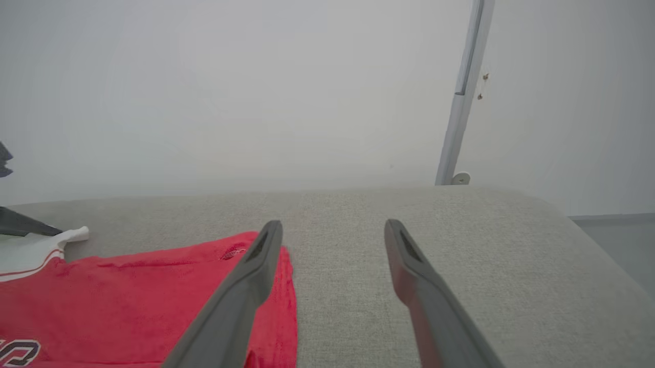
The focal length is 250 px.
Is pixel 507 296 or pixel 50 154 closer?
pixel 507 296

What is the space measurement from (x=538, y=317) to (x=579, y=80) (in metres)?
0.60

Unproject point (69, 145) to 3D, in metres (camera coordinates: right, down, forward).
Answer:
(-0.558, -0.086, 0.528)

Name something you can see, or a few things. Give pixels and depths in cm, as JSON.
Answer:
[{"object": "garment", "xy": [127, 302], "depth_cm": 24.3}, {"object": "vertical metal bar", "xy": [460, 112], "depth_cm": 53.3}]

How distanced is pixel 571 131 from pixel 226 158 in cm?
82.7

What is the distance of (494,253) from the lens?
28.4cm

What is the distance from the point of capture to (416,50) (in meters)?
0.45

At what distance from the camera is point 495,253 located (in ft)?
0.93

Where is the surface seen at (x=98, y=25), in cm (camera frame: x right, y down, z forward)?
(-38.3, -26.8, 40.4)

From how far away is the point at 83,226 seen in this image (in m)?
0.34

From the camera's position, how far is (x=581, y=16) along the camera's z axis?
463mm

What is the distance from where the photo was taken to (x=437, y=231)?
315 mm

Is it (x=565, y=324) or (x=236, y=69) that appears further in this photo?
(x=236, y=69)

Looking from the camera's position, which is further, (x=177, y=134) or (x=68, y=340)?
(x=177, y=134)

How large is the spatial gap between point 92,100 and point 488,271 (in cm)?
70.8

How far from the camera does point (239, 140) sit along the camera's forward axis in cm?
53.4

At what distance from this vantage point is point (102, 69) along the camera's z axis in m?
0.44

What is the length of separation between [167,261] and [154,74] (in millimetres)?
364
